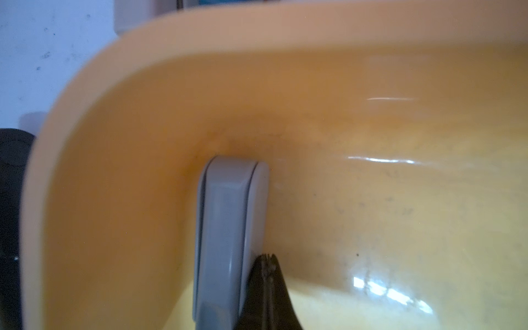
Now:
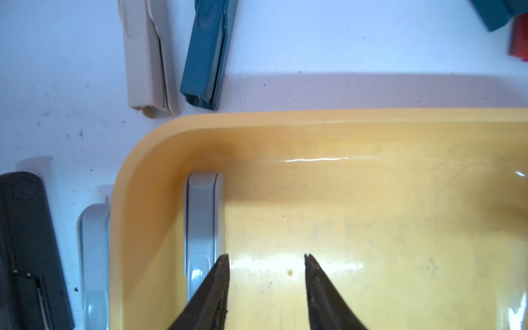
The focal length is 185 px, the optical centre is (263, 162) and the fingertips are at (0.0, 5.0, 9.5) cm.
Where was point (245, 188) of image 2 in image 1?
[297, 197]
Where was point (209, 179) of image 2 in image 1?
[243, 170]
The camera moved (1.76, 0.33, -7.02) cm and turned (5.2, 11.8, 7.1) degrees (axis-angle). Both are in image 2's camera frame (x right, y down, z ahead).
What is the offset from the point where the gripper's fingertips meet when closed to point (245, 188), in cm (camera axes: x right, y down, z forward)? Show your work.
Same point in image 1: (297, 197)
Lens distortion: small
Corrected for the turn = (297, 197) rotated by (-5.2, -11.8, -7.1) degrees = (264, 212)
Shift in y = 212 − 188 = 24 px
Pixels from centre = 212 − 162 = 50 px
Depth = (focal length × move down − pixels from centre × move ahead) / shift = (185 × 0.33 − 50 × (-7.02)) / 24 = (61.05 − (-351)) / 24 = 412.05 / 24 = 17.2 cm
Right of the camera = (x − centre x) × depth / focal length = (245 − 263) × 17.2 / 185 = -1.7 cm
Down from the camera = (y − centre y) × depth / focal length = (188 − 162) × 17.2 / 185 = 2.4 cm
From the fingertips = (right, down, depth) − fingertips = (-1.7, 2.4, 17.2) − (0.0, 5.0, 9.5) = (-1.7, -2.6, 7.7) cm
Between the fingers? no
